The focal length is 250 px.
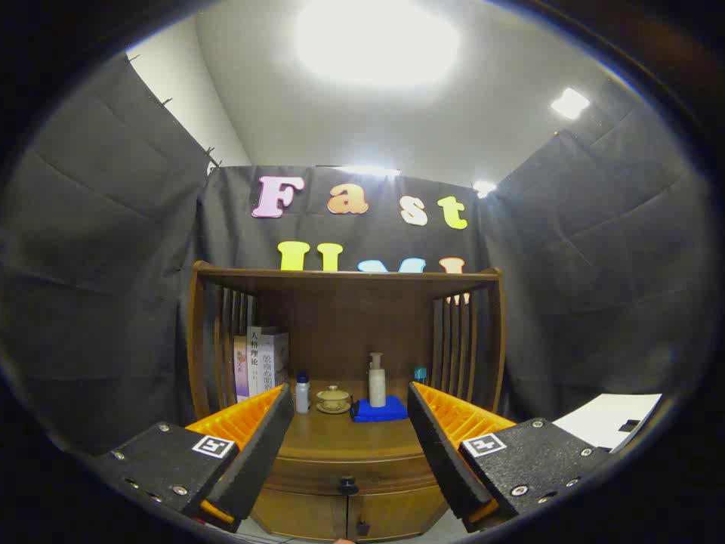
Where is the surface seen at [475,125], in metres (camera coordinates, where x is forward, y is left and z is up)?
(1.978, -1.224, 1.795)

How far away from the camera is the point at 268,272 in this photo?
0.367 m

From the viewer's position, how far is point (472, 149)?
2.346 meters

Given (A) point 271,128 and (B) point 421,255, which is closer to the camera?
(B) point 421,255

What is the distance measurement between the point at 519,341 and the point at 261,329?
1153 millimetres

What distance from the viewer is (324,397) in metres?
0.536

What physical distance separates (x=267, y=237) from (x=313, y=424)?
0.968 meters

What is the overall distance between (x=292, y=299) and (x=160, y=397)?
0.754 m

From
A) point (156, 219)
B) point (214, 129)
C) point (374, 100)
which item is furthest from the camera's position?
point (374, 100)

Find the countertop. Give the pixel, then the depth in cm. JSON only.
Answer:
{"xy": [327, 438], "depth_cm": 39.7}

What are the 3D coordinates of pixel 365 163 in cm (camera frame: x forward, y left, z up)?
(279.9, -4.8, 154.3)

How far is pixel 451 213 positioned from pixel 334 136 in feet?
6.013

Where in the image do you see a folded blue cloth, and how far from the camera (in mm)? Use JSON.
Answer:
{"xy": [381, 413], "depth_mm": 506}

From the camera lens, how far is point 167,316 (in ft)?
2.471

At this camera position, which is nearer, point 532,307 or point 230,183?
point 532,307

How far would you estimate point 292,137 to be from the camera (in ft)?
7.701

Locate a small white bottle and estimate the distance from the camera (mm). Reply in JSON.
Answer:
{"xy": [303, 394], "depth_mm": 519}

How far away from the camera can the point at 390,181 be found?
141.5cm

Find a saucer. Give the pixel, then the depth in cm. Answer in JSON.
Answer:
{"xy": [338, 411], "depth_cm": 52.1}

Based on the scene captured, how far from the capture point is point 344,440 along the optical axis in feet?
1.280

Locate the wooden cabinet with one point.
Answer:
[342, 468]

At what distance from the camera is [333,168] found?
1386mm
